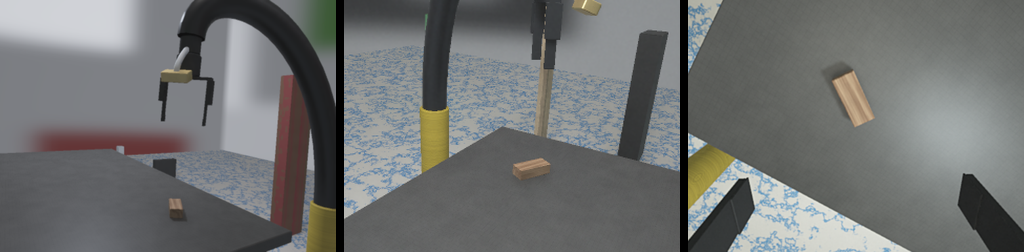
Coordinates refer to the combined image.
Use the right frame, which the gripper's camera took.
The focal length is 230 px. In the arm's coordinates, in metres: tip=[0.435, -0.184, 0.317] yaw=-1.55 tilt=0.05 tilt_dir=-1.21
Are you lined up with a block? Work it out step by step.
Block: pixel (853, 98)
Spot straight below the gripper: (847, 97)
Gap right in the image ~ 0.008 m
Gap up in the image ~ -0.001 m
Image right, in the arm's axes = (cos(yaw), sin(yaw)) = (cos(-1.55), sin(-1.55)) = (0.021, -1.000)
Image up, in the arm's axes = (-sin(yaw), cos(yaw)) = (1.000, 0.021)
Move = gap right * image right + gap up * image up = 0.008 * (0.021, -1.000) + (-0.001) * (1.000, 0.021) = (-0.001, -0.008) m
Target = tip + move = (0.435, -0.184) + (-0.001, -0.008) = (0.434, -0.192) m
Distance to move = sqrt((-0.001)**2 + (-0.008)**2) = 0.008 m
Lined up (within 0.02 m)? 0.008 < 0.02, so yes
